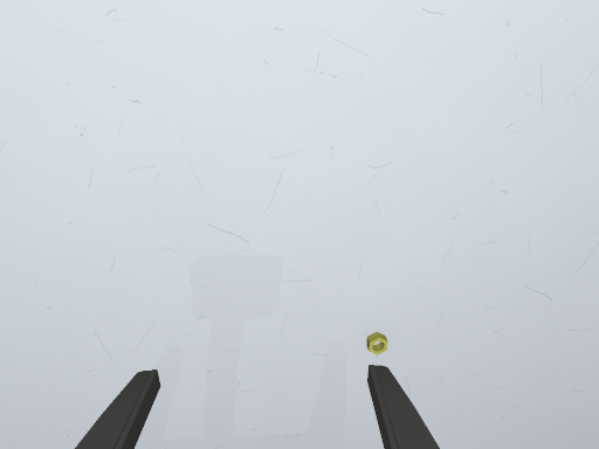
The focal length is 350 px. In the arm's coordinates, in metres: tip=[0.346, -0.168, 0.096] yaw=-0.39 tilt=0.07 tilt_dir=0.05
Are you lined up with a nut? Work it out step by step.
Nut: pixel (379, 346)
Spot straight below the gripper: (264, 299)
Offset right in the picture ≈ 0.060 m
Offset up in the picture ≈ -0.032 m
Picture right, in the arm's axes = (cos(yaw), sin(yaw)) = (cos(-0.39), sin(-0.39)) = (0.925, -0.380)
Picture up, in the arm's axes = (-sin(yaw), cos(yaw)) = (0.380, 0.925)
Move = offset right · picture right + offset up · picture up = 0.060 · (0.925, -0.380) + (-0.032) · (0.380, 0.925) = (0.043, -0.052) m
New position = tip + move = (0.346, -0.168) + (0.043, -0.052) = (0.389, -0.220) m
Distance to move = √(0.043² + (-0.052)²) = 0.067 m
Lined up (within 0.02 m)? 0.067 ≥ 0.02, so no
